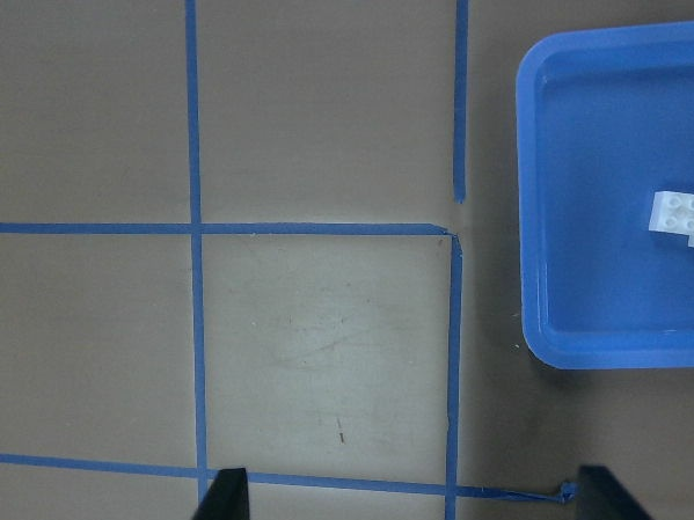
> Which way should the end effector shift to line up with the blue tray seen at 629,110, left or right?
right
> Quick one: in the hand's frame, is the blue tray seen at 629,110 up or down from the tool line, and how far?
up 164 millimetres
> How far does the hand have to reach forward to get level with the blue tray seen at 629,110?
303 millimetres
